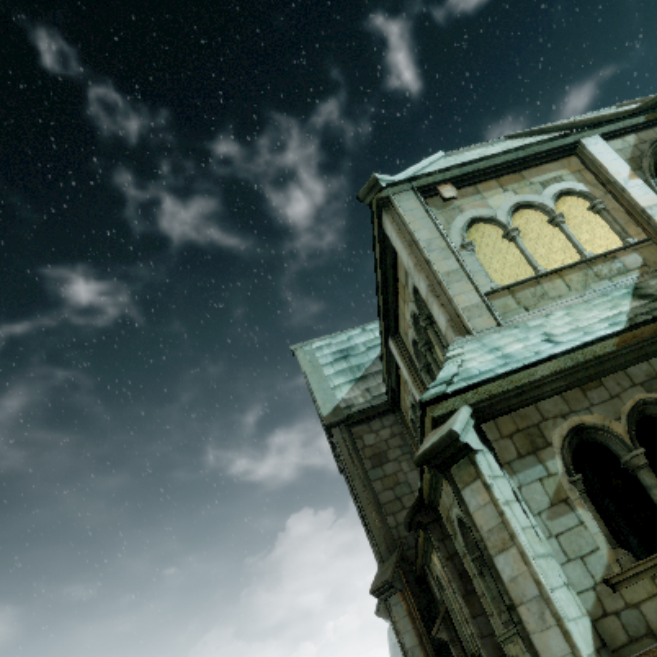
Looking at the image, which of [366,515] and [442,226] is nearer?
[442,226]

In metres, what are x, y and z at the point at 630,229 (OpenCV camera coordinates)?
(5.87, -1.91, 9.80)

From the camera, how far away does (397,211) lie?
10.6 meters

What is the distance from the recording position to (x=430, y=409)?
21.3 ft

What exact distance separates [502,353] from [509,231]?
3.59m

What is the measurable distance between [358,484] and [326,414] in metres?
2.99

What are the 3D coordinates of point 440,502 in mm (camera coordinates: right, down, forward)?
(1986, 3057, 8687)

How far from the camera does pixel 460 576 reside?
830cm

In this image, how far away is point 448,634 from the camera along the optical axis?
463 inches

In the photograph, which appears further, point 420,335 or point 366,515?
point 366,515

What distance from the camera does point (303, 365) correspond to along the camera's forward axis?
69.9 feet

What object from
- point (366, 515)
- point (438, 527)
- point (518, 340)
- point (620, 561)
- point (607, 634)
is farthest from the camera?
point (366, 515)

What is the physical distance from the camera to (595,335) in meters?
6.80

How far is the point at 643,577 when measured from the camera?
5.10m

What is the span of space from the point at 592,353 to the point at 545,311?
7.01 feet

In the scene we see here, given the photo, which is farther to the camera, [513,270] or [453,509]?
[513,270]

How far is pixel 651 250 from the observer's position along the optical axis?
9451mm

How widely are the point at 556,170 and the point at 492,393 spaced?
674cm

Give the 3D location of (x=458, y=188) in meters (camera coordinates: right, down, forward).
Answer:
(2.76, -2.84, 11.10)

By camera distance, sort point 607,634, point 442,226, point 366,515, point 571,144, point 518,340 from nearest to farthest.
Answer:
point 607,634, point 518,340, point 442,226, point 571,144, point 366,515

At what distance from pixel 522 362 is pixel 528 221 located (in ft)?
45.1

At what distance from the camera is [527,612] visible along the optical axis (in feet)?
16.5

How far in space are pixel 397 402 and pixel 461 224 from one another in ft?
26.8
